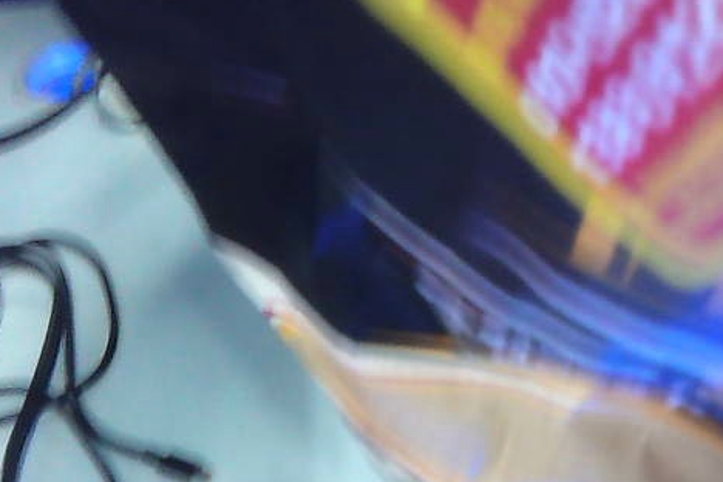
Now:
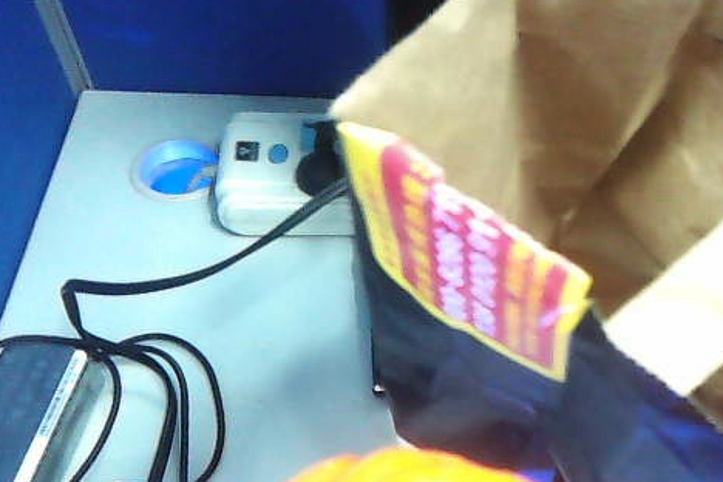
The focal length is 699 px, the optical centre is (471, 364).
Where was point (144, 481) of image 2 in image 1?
[25, 385]
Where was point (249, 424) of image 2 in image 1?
[143, 319]
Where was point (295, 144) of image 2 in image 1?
hidden
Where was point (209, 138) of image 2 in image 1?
hidden
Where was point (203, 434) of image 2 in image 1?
[92, 336]
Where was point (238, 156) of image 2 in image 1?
hidden
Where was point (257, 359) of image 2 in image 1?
[150, 253]
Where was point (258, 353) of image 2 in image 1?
[151, 246]
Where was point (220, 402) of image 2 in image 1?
[110, 300]
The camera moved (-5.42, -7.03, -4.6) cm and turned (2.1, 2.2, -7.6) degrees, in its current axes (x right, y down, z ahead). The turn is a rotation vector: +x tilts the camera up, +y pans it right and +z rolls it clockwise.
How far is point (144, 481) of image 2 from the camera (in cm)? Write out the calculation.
In image 1: (25, 385)
Lens distortion: small
Without the rotation = (25, 385) rotated by (-2.1, -2.2, 7.6) degrees = (-14, 349)
Parallax in x = -14 - 144 = -158 px
Pixels from centre = -14 - 471 = -485 px
Depth = (focal length · move right - pixels from centre · move ahead) / parallax = (699 · (-5.42) - (-485) · (-4.6)) / (-158) = (-3788.58 - 2231) / (-158) = -6019.58 / (-158) = 38.1 cm
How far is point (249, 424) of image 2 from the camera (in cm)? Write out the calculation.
In image 1: (143, 319)
Lens distortion: small
Without the rotation = (143, 319) rotated by (-2.1, -2.2, 7.6) degrees = (118, 299)
Parallax in x = 118 - 249 = -131 px
Pixels from centre = 118 - 471 = -353 px
Depth = (focal length · move right - pixels from centre · move ahead) / parallax = (699 · (-5.42) - (-353) · (-4.6)) / (-131) = (-3788.58 - 1623.8) / (-131) = -5412.38 / (-131) = 41.3 cm
